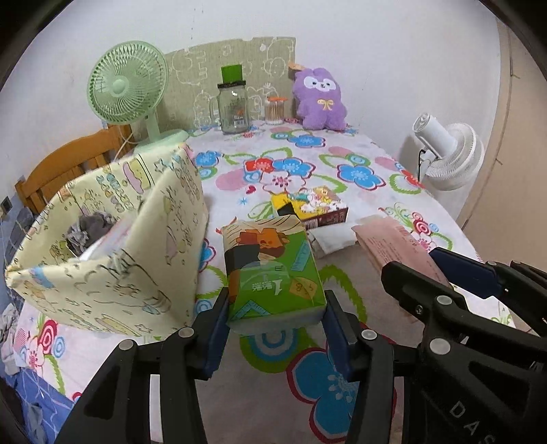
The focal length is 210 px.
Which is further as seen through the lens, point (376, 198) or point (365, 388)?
point (376, 198)

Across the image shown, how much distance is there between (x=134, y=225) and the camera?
9.5cm

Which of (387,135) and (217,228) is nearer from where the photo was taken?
(217,228)

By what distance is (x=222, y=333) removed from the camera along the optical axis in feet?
0.293

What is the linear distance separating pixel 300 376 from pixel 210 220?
0.641 feet

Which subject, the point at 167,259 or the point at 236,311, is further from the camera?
the point at 167,259

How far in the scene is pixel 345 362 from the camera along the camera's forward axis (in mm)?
68

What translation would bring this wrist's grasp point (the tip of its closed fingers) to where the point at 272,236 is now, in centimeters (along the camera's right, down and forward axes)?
(-0.2, -3.6, 0.6)

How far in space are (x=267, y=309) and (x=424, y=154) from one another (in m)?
0.761

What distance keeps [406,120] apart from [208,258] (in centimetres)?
84.6

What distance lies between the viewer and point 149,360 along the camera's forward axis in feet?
0.200

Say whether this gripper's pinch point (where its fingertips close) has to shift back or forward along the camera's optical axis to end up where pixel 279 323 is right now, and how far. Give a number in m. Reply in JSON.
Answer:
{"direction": "back", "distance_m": 0.026}

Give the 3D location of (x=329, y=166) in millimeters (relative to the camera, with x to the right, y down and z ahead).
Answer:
(92, -125, 337)

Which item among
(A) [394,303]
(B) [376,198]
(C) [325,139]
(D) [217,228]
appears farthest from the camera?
(C) [325,139]

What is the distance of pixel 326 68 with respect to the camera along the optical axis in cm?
48.1

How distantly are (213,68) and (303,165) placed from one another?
1.527ft

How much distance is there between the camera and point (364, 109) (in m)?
0.583

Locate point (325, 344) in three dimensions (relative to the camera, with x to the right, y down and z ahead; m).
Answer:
(0.038, 0.080, 0.142)

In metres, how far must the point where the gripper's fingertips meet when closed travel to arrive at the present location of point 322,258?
0.084

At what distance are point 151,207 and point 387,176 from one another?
1.148ft

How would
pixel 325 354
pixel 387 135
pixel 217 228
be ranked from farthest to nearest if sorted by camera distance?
1. pixel 387 135
2. pixel 217 228
3. pixel 325 354

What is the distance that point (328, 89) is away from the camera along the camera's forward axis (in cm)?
45.1

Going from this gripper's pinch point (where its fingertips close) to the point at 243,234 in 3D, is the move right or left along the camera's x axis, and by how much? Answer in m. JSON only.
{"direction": "left", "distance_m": 0.021}

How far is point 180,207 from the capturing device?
0.151m

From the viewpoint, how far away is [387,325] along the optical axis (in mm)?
147

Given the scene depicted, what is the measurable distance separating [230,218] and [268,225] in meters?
0.117

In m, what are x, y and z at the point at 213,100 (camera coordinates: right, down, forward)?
(-0.193, -0.430, 0.533)
